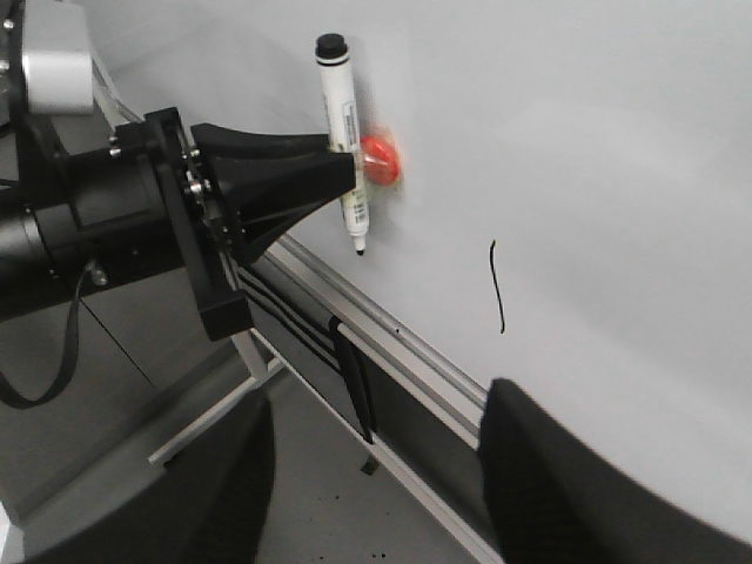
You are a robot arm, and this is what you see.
Q: The marker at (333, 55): how far in front of the fingers, along the direction the hand points?
A: ~16.7 centimeters
Q: Which way should you move, and how far in each direction, so you point directly at the marker?
A: 1.9 centimeters left and 7.0 centimeters up
